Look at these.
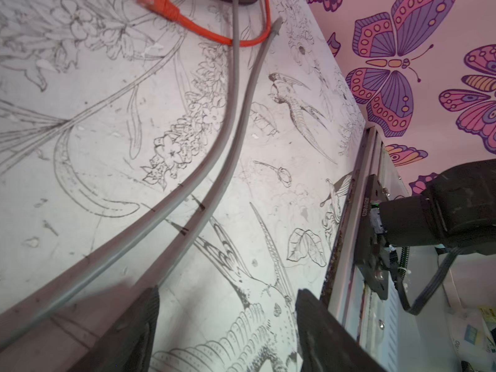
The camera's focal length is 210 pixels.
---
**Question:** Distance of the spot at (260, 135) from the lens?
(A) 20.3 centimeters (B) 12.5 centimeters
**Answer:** (A)

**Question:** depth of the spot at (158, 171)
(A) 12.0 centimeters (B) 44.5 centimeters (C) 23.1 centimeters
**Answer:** (A)

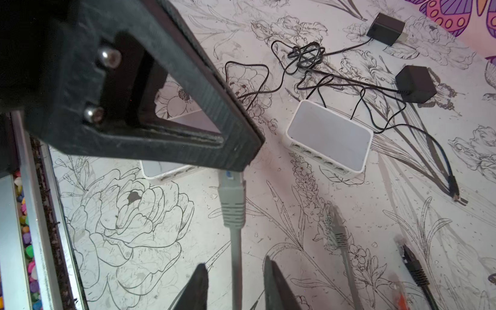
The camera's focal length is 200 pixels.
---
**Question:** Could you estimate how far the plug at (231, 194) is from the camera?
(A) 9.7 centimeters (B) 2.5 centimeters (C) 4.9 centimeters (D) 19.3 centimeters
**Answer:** (A)

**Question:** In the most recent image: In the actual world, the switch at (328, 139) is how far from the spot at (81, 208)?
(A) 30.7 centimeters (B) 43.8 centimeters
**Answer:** (A)

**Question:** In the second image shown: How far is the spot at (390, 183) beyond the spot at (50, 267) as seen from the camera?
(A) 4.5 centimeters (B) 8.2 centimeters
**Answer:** (B)

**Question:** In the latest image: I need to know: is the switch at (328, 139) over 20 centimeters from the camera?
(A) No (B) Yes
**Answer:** (B)

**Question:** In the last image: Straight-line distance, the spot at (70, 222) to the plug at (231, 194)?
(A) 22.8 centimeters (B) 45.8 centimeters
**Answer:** (A)

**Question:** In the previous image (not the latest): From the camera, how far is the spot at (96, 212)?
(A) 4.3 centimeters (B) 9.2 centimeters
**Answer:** (B)

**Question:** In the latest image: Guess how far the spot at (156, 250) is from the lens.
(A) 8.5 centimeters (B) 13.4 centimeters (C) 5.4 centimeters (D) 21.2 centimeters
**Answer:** (D)

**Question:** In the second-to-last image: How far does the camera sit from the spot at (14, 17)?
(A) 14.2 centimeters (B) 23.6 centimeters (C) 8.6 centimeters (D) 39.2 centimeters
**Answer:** (C)

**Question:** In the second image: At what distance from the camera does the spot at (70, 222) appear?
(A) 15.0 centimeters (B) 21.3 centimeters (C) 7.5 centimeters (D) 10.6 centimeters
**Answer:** (B)

